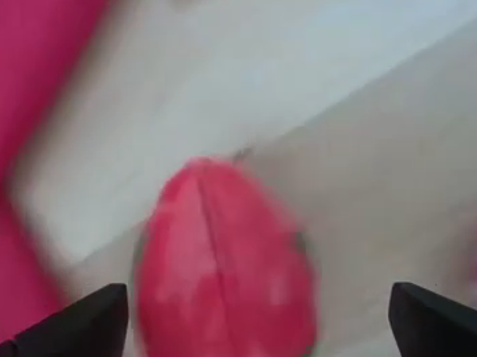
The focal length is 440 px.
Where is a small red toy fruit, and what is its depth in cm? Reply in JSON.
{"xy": [223, 301], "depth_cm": 9.9}
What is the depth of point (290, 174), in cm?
13.4
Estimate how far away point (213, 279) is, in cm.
10.0
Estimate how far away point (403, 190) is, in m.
0.132
